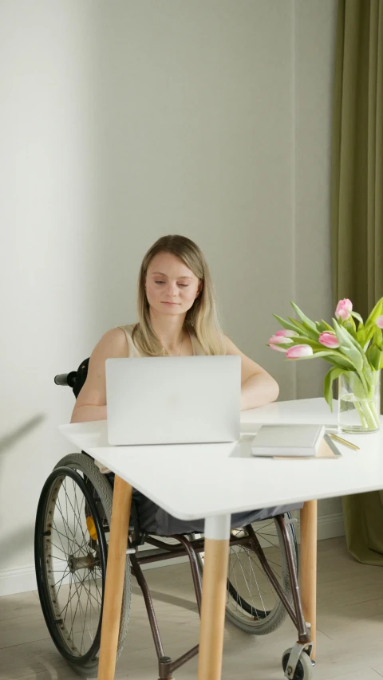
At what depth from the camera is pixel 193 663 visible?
209 centimetres

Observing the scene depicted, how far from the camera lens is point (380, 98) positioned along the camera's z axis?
259 cm

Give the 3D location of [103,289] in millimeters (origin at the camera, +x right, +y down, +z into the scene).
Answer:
(-320, -182, 2666)

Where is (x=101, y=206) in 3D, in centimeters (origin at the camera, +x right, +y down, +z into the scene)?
(-32, -48, 263)

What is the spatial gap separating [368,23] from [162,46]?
2.58ft

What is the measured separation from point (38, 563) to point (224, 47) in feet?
6.43

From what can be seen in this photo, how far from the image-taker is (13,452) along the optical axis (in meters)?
2.55

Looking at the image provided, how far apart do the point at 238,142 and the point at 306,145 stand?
0.29 m

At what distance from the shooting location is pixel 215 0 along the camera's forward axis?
276 cm

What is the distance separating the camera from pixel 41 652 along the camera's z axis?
2.16m

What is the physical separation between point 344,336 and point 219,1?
171cm

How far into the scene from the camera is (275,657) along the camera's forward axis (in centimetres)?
212

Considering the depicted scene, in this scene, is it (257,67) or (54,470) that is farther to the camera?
(257,67)

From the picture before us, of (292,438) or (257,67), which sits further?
(257,67)

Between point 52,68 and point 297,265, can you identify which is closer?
point 52,68

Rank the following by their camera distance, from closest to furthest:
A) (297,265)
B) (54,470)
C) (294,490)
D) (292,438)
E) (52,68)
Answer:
(294,490) → (292,438) → (54,470) → (52,68) → (297,265)

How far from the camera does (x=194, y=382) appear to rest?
158 centimetres

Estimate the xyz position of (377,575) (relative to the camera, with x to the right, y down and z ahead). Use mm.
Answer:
(677, 855, 2668)

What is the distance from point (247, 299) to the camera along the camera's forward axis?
293 cm

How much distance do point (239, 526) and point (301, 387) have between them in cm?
138

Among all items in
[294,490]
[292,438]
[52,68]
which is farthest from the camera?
[52,68]

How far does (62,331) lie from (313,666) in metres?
1.35

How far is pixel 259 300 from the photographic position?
9.69 feet
